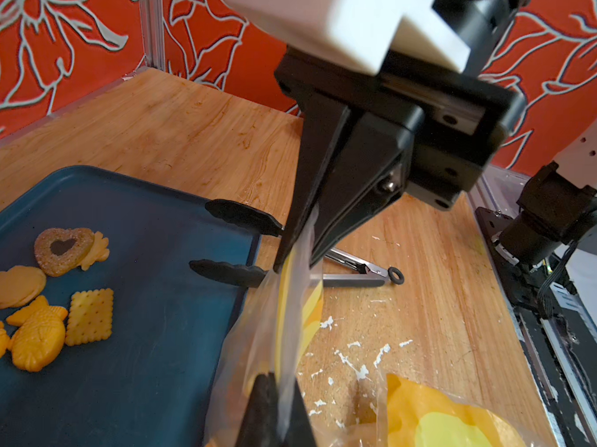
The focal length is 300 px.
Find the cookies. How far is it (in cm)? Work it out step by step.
Position in the image: (36, 323)
Edges: (20, 324), (60, 351)
Size in the image = √((60 − 20)² + (351 − 324)²) = 48 px
Real size ≈ 3.9 cm
Depth = focal length × real size ÷ size in the image = 300 × 3.9 ÷ 48 = 24.4 cm
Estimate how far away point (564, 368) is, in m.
0.348
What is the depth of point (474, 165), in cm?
13.0
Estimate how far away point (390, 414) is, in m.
0.234
